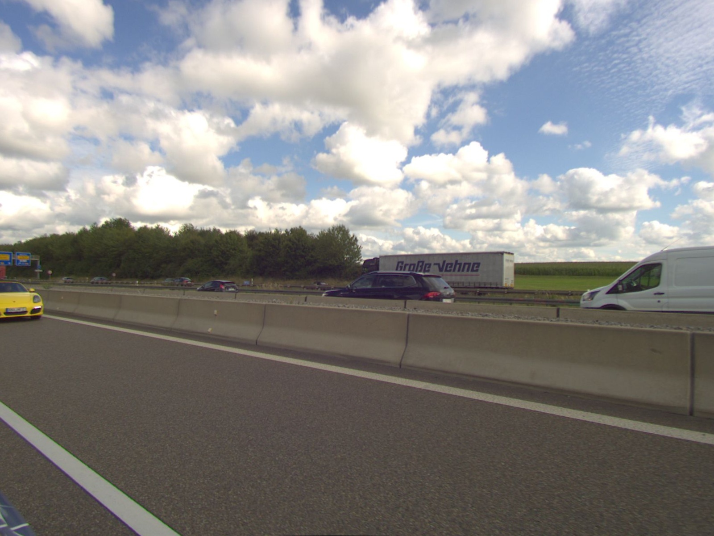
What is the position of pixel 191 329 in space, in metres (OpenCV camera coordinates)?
(-3.96, 1.44, 10.49)

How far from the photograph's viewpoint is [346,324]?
7.73 metres

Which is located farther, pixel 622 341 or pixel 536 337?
pixel 536 337

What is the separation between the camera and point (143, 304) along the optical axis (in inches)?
494

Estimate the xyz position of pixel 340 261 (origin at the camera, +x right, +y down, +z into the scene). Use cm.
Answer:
(-241, -96, 6295)

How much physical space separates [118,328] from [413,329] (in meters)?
8.81

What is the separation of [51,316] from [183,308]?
25.8 feet

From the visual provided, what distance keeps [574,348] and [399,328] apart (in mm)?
2482

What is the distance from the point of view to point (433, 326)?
6709mm

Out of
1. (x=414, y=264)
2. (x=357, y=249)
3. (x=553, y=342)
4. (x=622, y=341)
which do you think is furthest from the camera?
(x=357, y=249)

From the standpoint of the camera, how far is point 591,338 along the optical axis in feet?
17.8

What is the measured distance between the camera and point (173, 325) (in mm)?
11141

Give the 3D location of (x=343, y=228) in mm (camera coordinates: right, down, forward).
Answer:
(-2031, -5654, 65576)

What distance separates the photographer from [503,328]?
19.9ft

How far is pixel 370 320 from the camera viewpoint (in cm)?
744

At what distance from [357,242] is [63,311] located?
168ft

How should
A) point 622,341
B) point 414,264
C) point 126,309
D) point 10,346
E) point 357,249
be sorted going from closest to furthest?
point 622,341, point 10,346, point 126,309, point 414,264, point 357,249

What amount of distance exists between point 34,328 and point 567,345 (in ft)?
43.3

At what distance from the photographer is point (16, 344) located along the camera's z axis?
9175mm

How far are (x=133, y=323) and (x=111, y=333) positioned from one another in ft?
5.16

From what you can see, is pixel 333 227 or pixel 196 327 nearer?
pixel 196 327

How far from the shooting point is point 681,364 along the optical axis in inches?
192

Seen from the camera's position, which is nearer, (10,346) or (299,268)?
(10,346)
